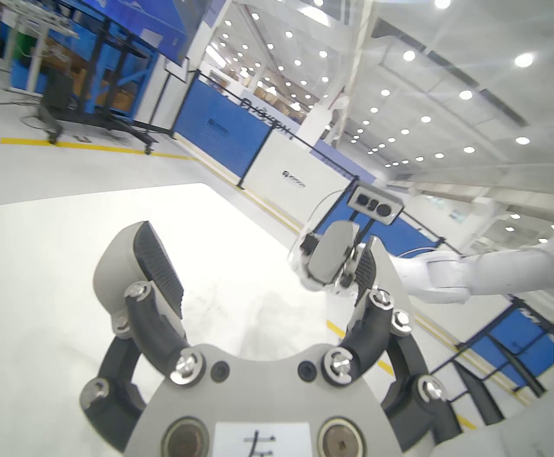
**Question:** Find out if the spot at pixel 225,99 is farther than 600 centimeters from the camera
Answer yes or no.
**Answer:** No

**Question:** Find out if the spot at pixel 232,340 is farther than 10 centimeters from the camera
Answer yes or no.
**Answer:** Yes

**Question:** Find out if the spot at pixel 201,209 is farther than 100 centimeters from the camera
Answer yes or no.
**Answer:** No

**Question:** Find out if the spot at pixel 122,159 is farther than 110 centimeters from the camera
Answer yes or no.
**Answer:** Yes

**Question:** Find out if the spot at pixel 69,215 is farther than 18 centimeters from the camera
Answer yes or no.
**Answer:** Yes

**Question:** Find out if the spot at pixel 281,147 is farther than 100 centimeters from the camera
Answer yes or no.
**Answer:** Yes

